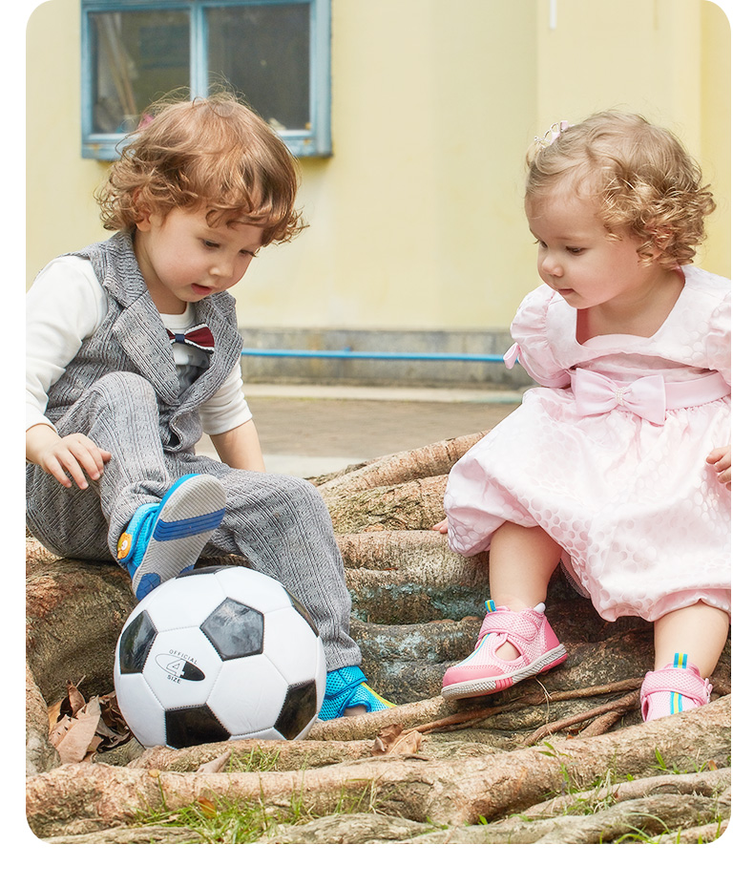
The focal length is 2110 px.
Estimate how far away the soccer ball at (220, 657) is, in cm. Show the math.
Edges: (114, 662), (326, 662)
Physical span: about 20.6 cm
Span in pixels = 326 - 114 = 212 px
Distance = focal length * physical span / span in pixels = 2110 * 20.6 / 212 = 205.0 cm
